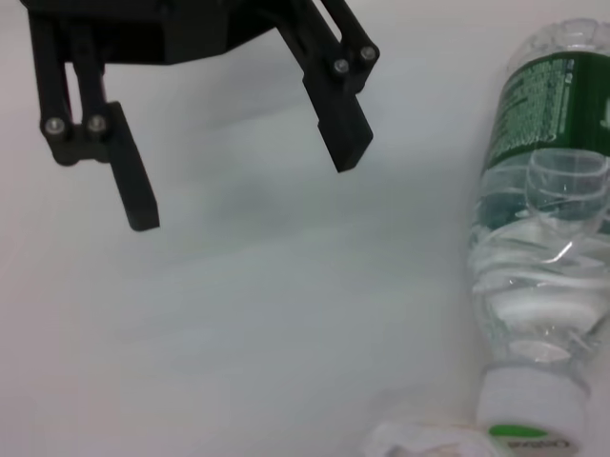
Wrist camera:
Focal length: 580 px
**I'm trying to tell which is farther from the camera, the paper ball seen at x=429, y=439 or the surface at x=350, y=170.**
the surface at x=350, y=170

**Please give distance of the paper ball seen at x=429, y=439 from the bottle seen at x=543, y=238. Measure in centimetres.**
around 8.3 centimetres

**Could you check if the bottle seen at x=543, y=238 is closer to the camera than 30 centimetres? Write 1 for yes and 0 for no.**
1

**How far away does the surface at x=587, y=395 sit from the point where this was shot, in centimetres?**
around 18.2 centimetres

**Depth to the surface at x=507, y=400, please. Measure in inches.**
around 7.1 inches

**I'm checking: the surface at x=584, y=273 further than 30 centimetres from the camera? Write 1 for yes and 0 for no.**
0

